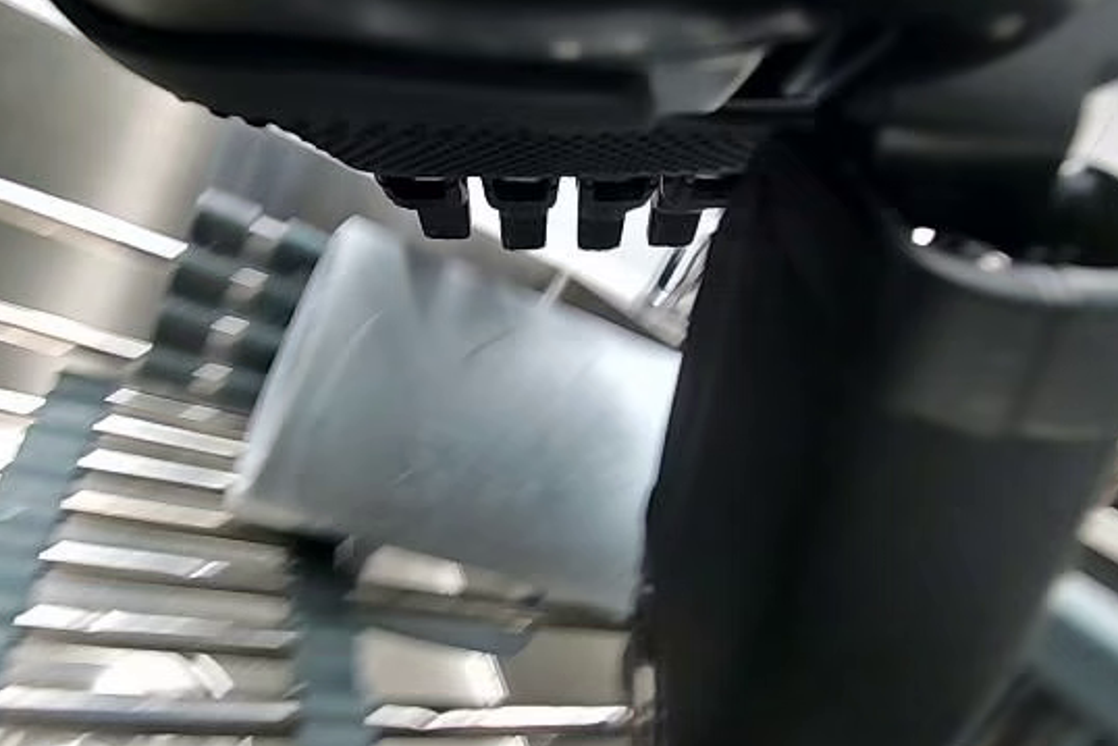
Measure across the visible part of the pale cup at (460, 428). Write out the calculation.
Real size: about 7.4 cm
Opposite edges: (427, 555), (500, 279)
Size in the image = sqrt((500 - 427)^2 + (555 - 279)^2) = 285 px
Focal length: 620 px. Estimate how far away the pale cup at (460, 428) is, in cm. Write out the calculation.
Distance from the camera = focal length * real size / size in the image = 620 * 7.4 / 285 = 16.1 cm
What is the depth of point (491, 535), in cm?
16.2
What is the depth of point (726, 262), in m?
0.07
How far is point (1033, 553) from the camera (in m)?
0.05
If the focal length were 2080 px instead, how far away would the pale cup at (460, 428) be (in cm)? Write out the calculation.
Distance from the camera = focal length * real size / size in the image = 2080 * 7.4 / 285 = 54.0 cm
